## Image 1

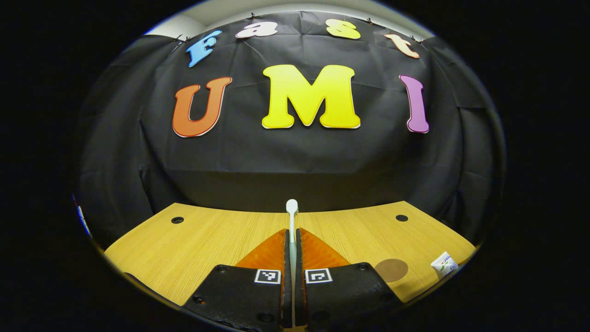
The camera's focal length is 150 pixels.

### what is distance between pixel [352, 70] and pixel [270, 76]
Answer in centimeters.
Roughly 32.3 cm.

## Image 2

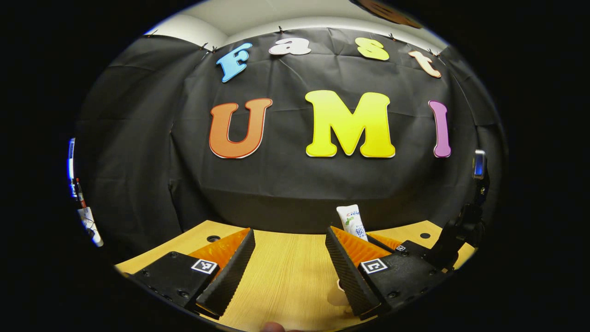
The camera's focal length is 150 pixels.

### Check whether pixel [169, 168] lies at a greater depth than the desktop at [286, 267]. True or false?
true

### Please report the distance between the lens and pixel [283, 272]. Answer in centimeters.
That's 28.9 cm.

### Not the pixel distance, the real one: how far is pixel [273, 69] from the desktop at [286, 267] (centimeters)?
About 83.6 cm.

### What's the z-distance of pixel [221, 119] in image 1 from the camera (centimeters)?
Close to 44.5 cm.

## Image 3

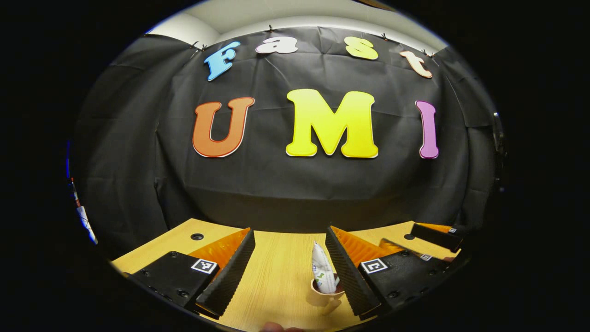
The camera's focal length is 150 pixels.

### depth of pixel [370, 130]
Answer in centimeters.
Estimated at 47.5 cm.

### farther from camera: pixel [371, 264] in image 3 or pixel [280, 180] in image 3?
Pixel [280, 180] in image 3 sits farther back.

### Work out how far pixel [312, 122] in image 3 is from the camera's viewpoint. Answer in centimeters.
About 49.0 cm.

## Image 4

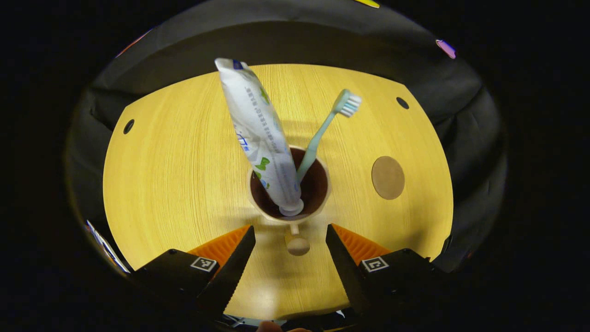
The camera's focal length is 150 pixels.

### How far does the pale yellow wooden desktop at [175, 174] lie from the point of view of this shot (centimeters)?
20.6 cm from the camera.

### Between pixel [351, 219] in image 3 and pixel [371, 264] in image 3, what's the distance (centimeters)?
Straight line: 48.4 cm.

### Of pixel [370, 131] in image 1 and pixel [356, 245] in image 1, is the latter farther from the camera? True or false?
false

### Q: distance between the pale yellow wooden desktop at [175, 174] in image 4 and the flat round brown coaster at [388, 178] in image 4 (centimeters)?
My estimate is 40.8 cm.

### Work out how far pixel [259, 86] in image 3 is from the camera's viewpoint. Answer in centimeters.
Roughly 50.4 cm.

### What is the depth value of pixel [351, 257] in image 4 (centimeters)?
Roughly 8.2 cm.

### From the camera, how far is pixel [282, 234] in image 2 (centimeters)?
About 49.1 cm from the camera.

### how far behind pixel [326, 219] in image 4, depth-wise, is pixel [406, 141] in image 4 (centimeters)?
Pixel [406, 141] in image 4 sits 6.2 cm further back.

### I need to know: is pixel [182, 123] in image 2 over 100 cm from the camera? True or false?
false

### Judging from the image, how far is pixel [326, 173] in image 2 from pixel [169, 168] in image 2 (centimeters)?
About 68.8 cm.

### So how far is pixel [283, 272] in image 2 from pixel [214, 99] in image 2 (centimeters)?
78.6 cm

